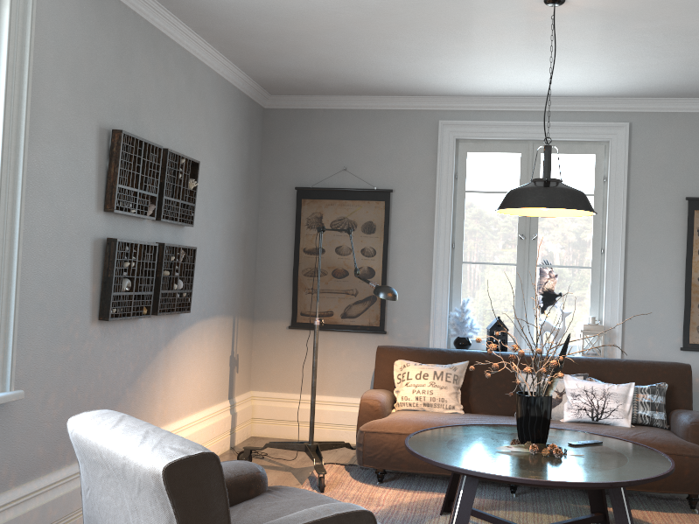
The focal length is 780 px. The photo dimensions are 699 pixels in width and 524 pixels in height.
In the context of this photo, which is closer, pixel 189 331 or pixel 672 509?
pixel 672 509

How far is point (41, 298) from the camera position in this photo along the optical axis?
3438 mm

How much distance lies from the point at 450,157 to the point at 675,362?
224 cm

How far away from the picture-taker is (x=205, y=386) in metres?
5.34

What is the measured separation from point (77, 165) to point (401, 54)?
2.22 metres

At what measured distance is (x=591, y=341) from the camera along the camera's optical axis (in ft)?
18.5

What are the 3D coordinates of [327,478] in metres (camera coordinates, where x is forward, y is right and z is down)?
(4.82, -0.13, 1.34)

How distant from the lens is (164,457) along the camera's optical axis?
2.15 m

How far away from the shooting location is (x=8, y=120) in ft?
10.3

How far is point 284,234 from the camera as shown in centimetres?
629

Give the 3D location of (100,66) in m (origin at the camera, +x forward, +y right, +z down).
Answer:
(3.83, -1.21, -0.96)

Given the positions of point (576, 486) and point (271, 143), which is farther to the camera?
point (271, 143)

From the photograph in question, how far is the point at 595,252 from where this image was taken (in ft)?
19.2

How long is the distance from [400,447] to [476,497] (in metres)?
0.54

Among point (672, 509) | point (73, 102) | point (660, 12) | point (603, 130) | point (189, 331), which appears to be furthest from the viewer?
point (603, 130)

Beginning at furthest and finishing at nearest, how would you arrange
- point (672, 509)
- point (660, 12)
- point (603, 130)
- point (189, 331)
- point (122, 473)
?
point (603, 130)
point (189, 331)
point (672, 509)
point (660, 12)
point (122, 473)

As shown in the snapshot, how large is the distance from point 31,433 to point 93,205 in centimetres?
111

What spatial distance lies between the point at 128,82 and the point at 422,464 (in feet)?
9.02

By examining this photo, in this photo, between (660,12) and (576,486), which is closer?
(576,486)

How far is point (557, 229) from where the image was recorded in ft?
19.4

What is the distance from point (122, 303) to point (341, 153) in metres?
2.67

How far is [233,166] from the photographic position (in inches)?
225

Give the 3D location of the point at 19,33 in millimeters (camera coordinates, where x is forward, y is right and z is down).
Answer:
(3178, -1326, -919)
